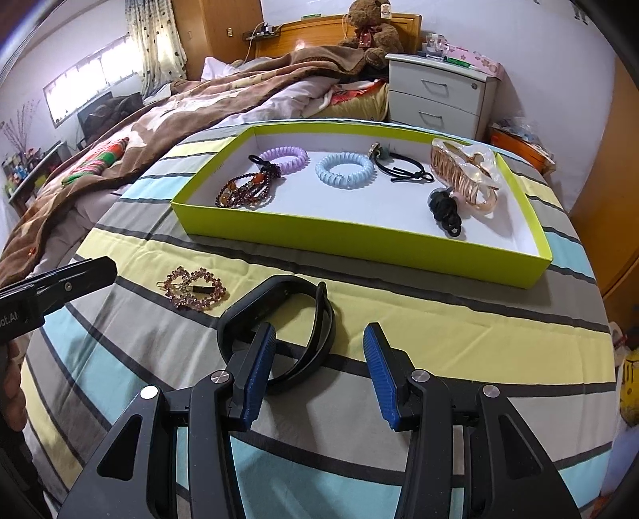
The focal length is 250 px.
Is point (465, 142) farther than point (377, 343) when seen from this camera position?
Yes

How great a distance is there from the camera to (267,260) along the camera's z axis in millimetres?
161

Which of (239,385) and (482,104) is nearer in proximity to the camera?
(239,385)

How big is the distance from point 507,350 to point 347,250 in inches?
4.65

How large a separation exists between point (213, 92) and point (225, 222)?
4.293 ft

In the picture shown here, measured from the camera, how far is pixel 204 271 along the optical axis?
146 mm

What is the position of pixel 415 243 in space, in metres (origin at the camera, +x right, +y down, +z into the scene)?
(0.053, -0.014, 0.126)

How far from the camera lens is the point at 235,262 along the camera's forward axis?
16.3 cm

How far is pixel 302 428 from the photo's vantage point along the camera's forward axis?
9.8 cm

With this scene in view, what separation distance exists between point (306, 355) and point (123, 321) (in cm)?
14.2

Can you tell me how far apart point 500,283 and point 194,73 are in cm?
274.9

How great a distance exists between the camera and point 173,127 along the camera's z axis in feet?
1.746

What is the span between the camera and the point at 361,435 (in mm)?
94

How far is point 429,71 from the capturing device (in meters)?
0.605

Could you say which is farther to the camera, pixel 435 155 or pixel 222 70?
pixel 222 70

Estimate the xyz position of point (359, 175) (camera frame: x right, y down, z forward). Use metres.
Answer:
(0.036, -0.079, 0.197)

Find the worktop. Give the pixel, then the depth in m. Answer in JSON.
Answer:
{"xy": [459, 319], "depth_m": 0.123}

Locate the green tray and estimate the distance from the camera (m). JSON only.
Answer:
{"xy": [360, 240], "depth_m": 0.138}

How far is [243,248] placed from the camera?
6.66 inches
